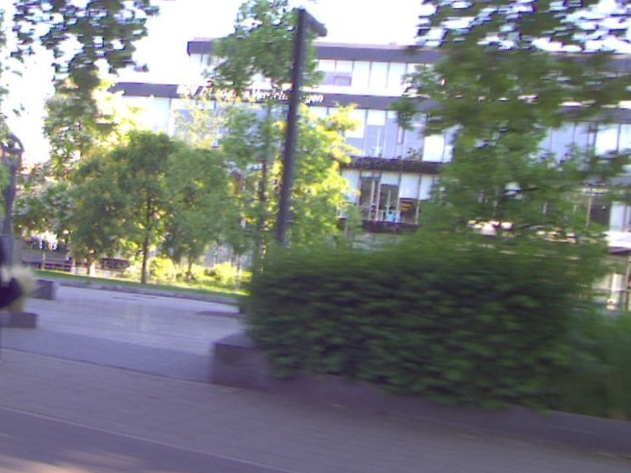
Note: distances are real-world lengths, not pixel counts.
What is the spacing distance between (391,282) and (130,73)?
3861mm

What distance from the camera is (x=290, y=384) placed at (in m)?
9.37

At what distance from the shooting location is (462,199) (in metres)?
17.3

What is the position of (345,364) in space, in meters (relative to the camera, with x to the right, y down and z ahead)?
(0.26, 1.21, 9.01)

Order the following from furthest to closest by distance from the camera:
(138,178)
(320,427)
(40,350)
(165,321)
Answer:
(138,178)
(165,321)
(40,350)
(320,427)

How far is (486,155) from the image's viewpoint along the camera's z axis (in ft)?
60.7

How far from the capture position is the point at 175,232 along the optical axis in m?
31.3

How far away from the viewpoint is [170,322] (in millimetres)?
17804

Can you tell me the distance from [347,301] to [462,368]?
1.23m

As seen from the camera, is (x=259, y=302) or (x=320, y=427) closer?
(x=320, y=427)

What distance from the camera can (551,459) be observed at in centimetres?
781

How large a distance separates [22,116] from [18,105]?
0.28m

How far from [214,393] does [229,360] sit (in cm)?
56

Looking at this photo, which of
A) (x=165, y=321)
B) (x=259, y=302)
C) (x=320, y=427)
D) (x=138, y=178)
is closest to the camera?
(x=320, y=427)

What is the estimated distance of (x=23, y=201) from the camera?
1433 inches

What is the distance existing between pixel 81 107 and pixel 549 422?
684 centimetres

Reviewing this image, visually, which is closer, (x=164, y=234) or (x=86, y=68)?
(x=86, y=68)

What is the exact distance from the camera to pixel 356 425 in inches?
326

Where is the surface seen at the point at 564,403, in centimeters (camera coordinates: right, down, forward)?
(217, 147, 879)

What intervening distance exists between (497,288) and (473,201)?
9388 mm

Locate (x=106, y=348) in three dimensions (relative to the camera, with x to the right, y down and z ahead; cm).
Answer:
(-279, 146, 1185)

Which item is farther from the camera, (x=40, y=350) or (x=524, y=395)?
(x=40, y=350)

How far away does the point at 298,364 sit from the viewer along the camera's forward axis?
30.1 feet
